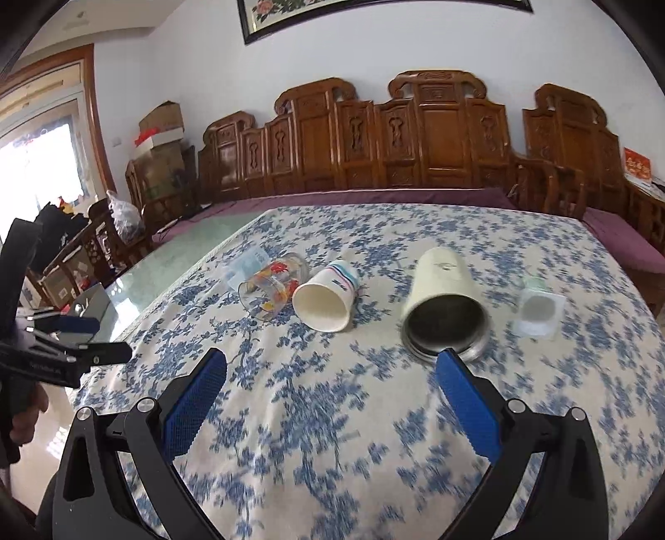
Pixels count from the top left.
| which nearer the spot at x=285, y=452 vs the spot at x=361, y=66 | The spot at x=285, y=452 |
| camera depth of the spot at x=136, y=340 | 35 centimeters |
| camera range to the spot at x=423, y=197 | 101 centimeters |
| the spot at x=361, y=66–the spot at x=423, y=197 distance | 85 centimeters |
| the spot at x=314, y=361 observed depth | 28 centimeters |
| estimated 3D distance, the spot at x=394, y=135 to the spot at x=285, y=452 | 135 centimeters |
